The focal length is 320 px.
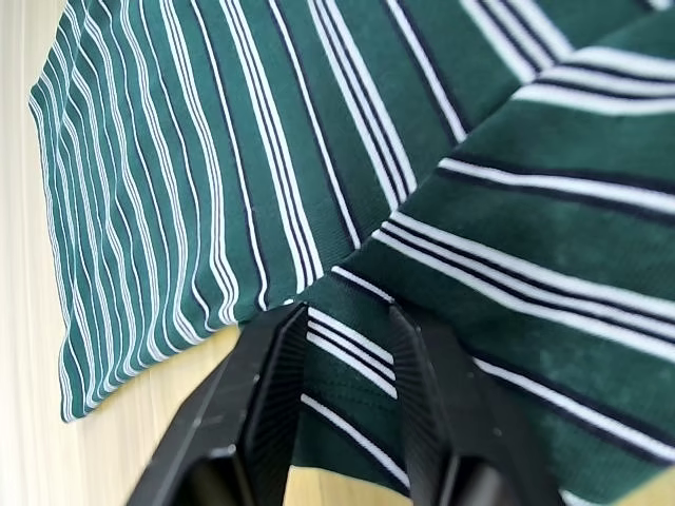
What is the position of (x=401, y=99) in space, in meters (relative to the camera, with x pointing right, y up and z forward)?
(0.017, 0.051, 0.094)

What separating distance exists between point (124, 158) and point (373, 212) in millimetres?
162

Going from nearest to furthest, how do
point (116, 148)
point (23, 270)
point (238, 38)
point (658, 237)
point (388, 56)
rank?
point (658, 237) < point (388, 56) < point (238, 38) < point (116, 148) < point (23, 270)

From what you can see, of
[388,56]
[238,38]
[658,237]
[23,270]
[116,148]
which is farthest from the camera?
[23,270]

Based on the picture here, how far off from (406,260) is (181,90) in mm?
138

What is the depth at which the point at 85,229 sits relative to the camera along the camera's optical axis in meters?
0.205

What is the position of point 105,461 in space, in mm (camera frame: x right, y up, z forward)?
(-139, -111, 186)

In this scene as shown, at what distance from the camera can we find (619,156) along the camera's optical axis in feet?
0.220

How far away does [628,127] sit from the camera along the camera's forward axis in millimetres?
66

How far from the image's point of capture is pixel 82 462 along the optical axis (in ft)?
0.668

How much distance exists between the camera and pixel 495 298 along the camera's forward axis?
79mm

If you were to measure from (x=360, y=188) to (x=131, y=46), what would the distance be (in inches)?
6.57

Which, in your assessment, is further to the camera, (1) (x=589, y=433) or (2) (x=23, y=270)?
(2) (x=23, y=270)

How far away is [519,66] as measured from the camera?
0.084 metres

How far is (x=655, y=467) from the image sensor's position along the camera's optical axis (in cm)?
6.2

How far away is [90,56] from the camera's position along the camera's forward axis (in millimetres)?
199

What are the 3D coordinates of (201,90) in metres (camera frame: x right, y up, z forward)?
(-0.062, 0.081, 0.142)

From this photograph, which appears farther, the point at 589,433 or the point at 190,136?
the point at 190,136

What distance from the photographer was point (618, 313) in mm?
68

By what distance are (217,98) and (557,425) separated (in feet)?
0.535

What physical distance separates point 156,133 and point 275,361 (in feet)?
0.508

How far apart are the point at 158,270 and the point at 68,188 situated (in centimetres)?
13.2

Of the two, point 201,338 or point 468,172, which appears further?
point 201,338
